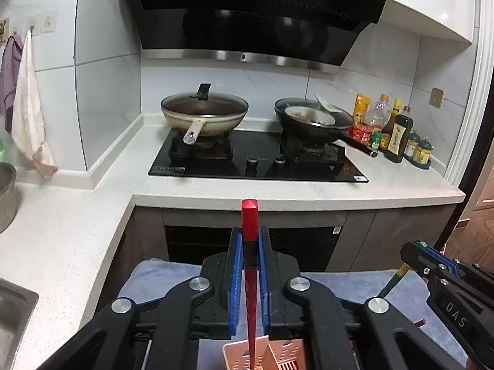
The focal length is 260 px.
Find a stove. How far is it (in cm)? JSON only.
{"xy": [236, 154], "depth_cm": 95.2}
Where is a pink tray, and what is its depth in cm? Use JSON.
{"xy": [275, 354], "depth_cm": 29.7}
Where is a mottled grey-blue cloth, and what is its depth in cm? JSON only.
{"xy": [353, 289], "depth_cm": 49.8}
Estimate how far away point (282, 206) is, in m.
0.739
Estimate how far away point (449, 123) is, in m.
0.940
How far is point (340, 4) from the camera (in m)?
0.705
